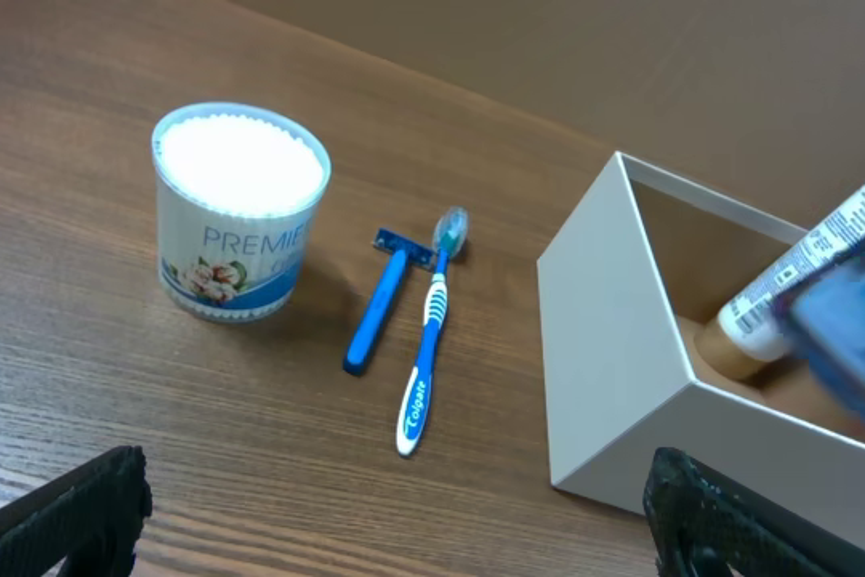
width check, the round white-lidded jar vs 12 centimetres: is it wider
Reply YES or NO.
NO

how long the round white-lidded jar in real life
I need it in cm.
10.9

